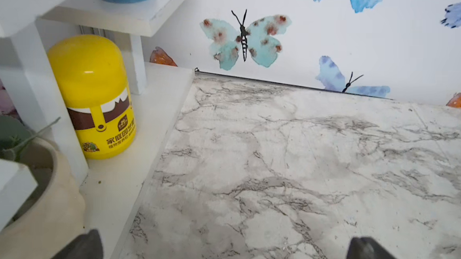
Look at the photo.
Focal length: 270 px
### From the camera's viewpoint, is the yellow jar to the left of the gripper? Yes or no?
yes

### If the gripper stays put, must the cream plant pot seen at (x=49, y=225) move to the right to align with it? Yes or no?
yes

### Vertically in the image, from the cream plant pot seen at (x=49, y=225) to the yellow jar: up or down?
up

